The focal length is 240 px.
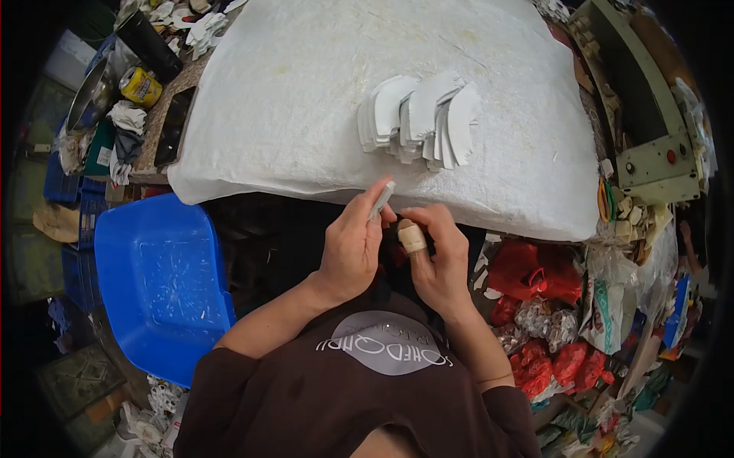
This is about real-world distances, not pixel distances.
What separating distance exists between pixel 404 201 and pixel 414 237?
0.131 m

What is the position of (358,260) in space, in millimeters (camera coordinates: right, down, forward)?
(-8, 27, 218)

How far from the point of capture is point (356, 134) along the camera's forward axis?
32.1 centimetres

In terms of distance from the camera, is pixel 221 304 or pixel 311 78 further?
pixel 221 304

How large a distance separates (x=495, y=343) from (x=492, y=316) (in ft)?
3.340

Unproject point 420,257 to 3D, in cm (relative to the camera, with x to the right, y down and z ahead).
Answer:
(5.0, 2.5, 21.4)

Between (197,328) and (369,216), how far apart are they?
703 millimetres

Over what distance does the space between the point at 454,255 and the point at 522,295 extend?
2.928 ft

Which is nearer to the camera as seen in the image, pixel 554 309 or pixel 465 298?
pixel 465 298

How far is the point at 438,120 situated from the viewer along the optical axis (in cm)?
24.5

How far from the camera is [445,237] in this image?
200mm

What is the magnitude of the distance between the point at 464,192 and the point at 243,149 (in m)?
0.344

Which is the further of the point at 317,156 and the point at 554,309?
the point at 554,309

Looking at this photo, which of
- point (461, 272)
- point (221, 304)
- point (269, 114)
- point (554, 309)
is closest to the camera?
point (461, 272)

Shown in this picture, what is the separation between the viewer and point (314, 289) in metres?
0.243

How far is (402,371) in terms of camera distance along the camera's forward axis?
206mm

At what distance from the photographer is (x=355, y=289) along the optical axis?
0.766 feet

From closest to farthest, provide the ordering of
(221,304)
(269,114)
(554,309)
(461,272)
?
(461,272) → (269,114) → (221,304) → (554,309)

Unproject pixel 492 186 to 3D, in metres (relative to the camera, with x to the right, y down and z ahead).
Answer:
(0.200, -0.071, 0.332)

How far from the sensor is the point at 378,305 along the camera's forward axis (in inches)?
13.95

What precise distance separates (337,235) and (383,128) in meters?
0.141

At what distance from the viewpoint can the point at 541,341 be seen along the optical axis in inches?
32.60

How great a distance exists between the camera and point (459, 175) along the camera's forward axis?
1.081 feet
